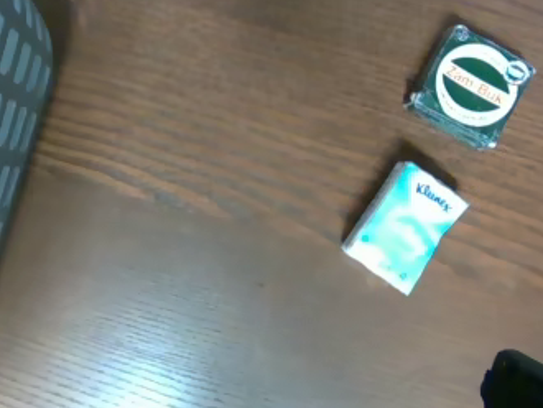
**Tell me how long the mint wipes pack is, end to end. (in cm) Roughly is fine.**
7 centimeters.

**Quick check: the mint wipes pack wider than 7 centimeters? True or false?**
False.

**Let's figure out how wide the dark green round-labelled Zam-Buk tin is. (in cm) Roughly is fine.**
6 centimeters.

